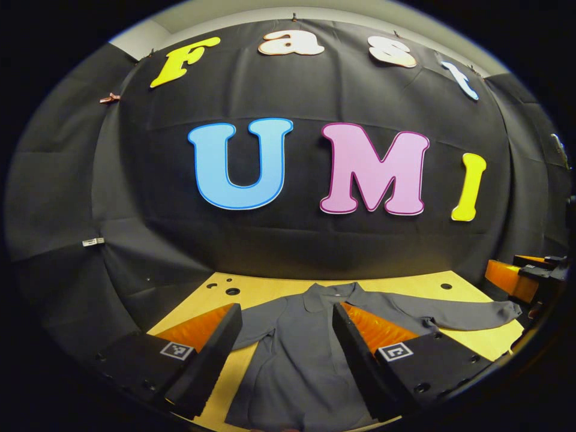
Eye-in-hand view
The camera sees the surface at <140, 173> at a depth of 588 mm.
The surface at <240, 145> is at a depth of 537 mm.
The vector from the surface at <240, 145> to the surface at <264, 171> has a length of 120 mm.
The z-distance from the camera to the surface at <274, 167> is 549 mm.
The surface at <264, 171> lies at roughly 555 mm from the camera.
In camera coordinates, the surface at <315, 255> has a depth of 647 mm.
The nearer to the camera, of the surface at <320, 273> and the surface at <428, 207>, is the surface at <428, 207>.
